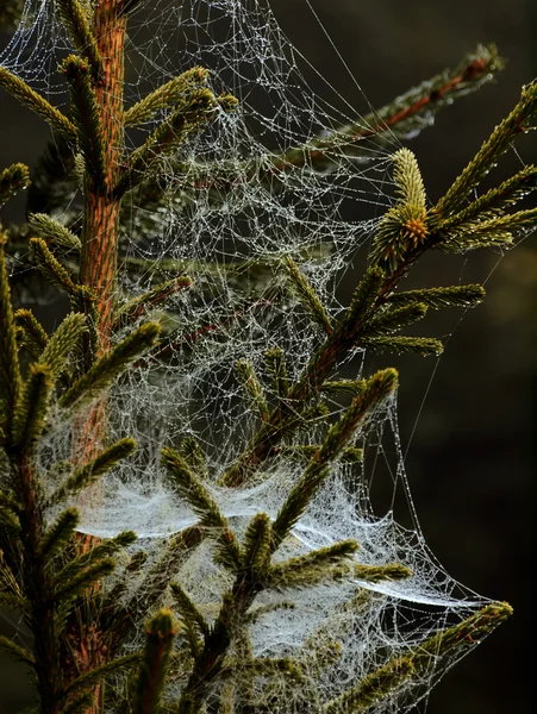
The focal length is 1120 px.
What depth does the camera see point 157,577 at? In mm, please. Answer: approx. 906 millimeters
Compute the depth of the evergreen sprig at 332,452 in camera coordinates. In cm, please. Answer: approx. 79.0 centimeters
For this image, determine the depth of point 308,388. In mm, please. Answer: approx. 924 millimeters
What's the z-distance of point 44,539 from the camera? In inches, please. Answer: approx. 30.3 inches
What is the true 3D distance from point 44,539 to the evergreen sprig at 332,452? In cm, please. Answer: approx. 20.8 centimeters
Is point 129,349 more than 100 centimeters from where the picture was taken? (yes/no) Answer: no
